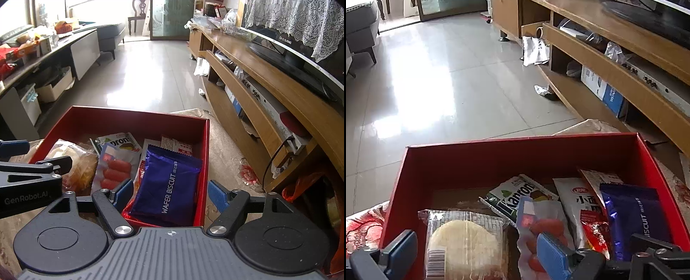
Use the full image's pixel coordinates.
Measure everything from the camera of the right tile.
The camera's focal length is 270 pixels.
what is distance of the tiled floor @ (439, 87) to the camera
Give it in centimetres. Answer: About 111.3 centimeters.
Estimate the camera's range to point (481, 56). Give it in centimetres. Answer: About 139.1 centimeters.
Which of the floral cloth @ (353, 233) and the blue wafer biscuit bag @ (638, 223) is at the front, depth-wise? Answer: The blue wafer biscuit bag.
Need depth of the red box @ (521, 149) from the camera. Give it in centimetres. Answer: About 29.4 centimeters.
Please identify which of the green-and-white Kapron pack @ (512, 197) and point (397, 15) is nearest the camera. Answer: The green-and-white Kapron pack @ (512, 197).
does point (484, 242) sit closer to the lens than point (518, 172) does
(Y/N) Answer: Y.
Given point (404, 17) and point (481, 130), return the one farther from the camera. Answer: Point (404, 17).
